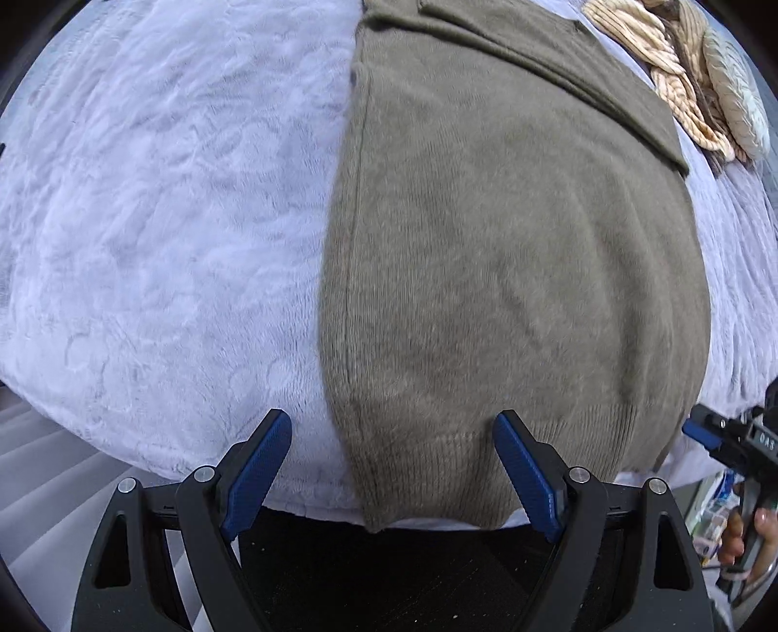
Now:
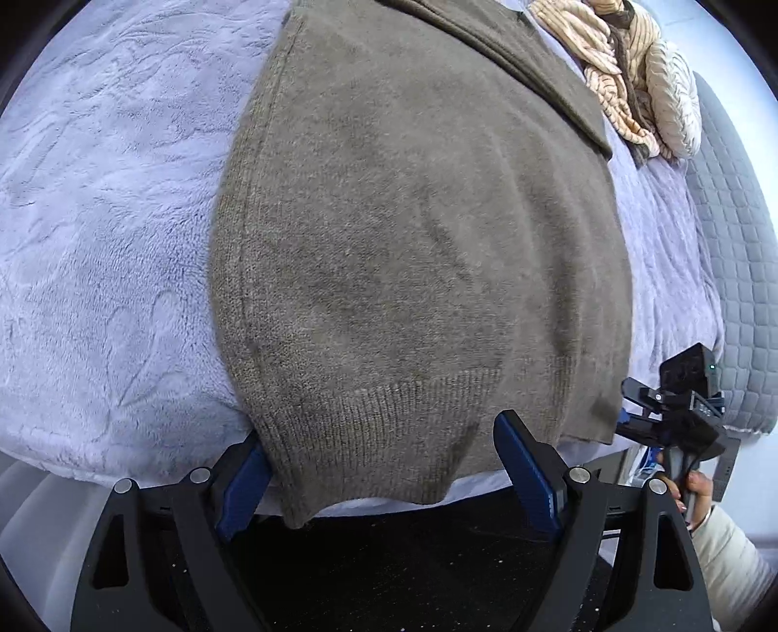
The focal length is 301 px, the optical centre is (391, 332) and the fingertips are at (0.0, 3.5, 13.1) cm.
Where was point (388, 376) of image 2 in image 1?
[465, 427]
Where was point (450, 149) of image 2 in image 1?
[525, 209]
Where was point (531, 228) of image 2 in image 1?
[604, 278]
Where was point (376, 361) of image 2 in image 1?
[455, 415]
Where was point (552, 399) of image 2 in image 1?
[612, 444]
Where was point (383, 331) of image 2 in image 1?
[463, 390]
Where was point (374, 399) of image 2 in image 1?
[451, 445]
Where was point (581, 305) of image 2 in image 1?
[648, 356]
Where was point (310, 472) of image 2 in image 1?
[392, 497]
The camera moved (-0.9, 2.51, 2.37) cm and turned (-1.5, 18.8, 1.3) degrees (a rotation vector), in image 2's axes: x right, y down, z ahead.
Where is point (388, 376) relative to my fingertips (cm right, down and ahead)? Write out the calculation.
Same point in image 1: (465, 427)
Lens distortion: too large to triangulate
Depth: about 12.1 cm
Right of the camera = (x - centre x) * depth / focal length = (388 - 391) * 12.1 / 301 = -0.1 cm
Down from the camera = (y - centre y) * depth / focal length = (376 - 332) * 12.1 / 301 = 1.8 cm
Offset = (right, down, depth) - fingertips = (-0.1, 1.8, 12.1) - (0.0, 3.5, 13.1) = (-0.1, -1.7, -1.0) cm
Would closing now pinch that exact spot? no
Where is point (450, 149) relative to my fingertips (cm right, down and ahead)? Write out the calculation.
Same point in image 1: (525, 209)
Lens distortion: too large to triangulate
Depth: about 14.0 cm
Right of the camera: about 3.2 cm
Down from the camera: about -9.9 cm
Offset = (right, down, depth) - fingertips = (3.2, -9.9, 14.0) - (0.0, 3.5, 13.1) = (3.2, -13.4, 0.9) cm
Would closing now pinch that exact spot? no
